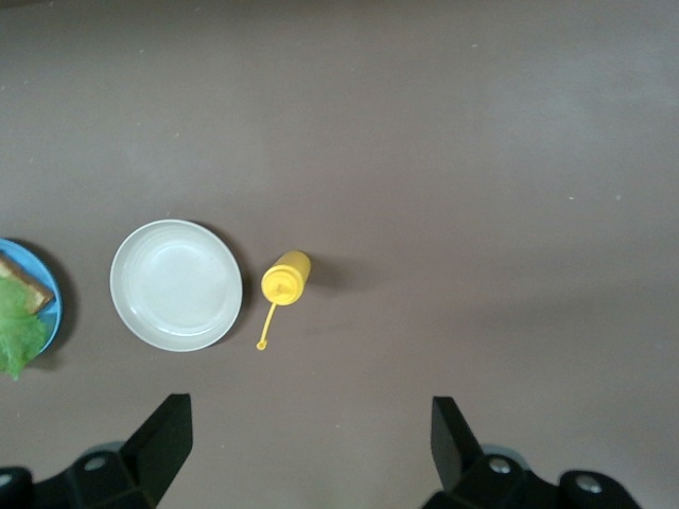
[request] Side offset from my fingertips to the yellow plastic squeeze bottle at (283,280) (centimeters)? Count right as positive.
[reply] -5.2
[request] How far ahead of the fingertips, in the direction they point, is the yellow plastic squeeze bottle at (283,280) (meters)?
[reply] 0.300
